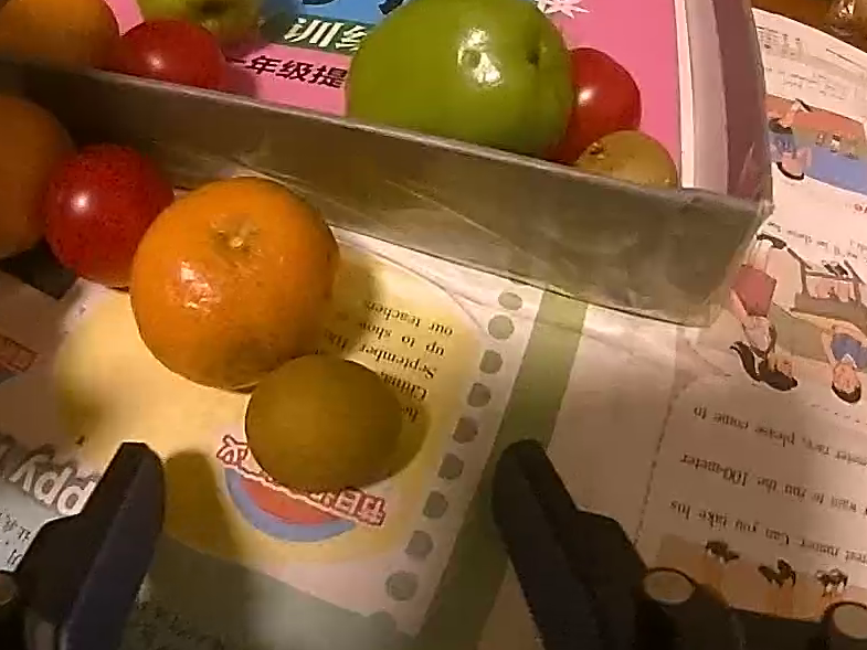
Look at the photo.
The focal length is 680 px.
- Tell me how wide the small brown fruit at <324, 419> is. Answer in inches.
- Roughly 1.2 inches.
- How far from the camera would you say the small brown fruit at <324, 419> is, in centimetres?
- Roughly 11.1 centimetres.
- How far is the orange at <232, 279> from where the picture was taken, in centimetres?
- Roughly 11.7 centimetres.
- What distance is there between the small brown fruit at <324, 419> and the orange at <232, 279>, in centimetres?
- Roughly 2.9 centimetres.
